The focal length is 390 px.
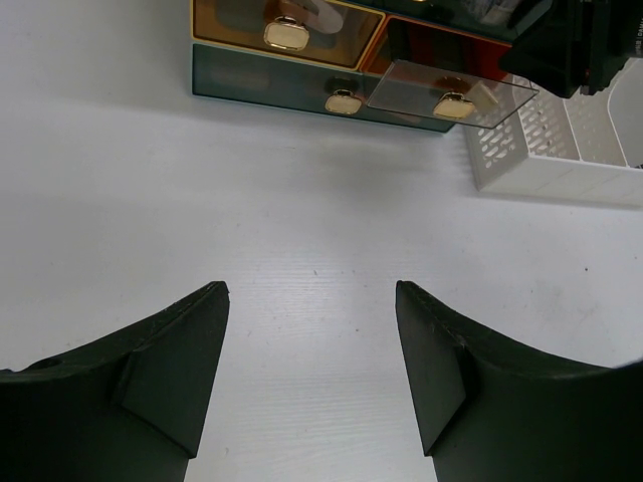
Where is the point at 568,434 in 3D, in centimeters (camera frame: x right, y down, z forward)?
(3.1, 2.3, 4.9)

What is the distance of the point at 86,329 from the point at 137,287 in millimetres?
52

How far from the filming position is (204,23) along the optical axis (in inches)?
13.36

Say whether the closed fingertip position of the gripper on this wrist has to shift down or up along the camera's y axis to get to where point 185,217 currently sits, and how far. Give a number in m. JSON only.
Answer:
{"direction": "up", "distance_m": 0.045}

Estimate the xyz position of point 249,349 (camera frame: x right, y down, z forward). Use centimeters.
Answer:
(-7.0, 9.6, 36.7)

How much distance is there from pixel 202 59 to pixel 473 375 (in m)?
0.396

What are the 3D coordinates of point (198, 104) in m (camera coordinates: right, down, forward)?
(-0.139, -0.156, 0.430)

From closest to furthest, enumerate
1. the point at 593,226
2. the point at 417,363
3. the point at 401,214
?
the point at 417,363
the point at 401,214
the point at 593,226

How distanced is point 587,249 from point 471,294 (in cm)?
22.2

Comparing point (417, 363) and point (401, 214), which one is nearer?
point (417, 363)

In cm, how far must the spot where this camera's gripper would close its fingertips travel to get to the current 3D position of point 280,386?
24.7

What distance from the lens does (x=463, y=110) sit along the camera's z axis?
382 mm

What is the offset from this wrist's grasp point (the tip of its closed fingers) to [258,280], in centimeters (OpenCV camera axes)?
(-5.9, 1.7, 24.1)

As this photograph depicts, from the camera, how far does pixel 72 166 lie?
0.369 meters

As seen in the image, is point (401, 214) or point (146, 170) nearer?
point (146, 170)

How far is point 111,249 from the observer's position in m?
0.357

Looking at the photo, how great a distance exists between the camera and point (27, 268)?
0.332 meters

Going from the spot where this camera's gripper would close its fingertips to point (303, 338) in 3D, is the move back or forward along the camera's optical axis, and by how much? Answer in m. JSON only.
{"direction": "forward", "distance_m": 0.237}

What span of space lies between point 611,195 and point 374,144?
1.203 ft

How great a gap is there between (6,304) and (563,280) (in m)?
0.611

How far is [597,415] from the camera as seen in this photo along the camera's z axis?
43mm

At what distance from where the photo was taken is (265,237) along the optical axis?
1.336ft

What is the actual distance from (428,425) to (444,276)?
14.80 inches

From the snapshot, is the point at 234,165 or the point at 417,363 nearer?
the point at 417,363

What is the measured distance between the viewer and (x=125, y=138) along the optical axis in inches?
15.48

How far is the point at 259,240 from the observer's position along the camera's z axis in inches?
15.92

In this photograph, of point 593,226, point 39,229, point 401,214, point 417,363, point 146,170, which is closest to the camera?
point 417,363
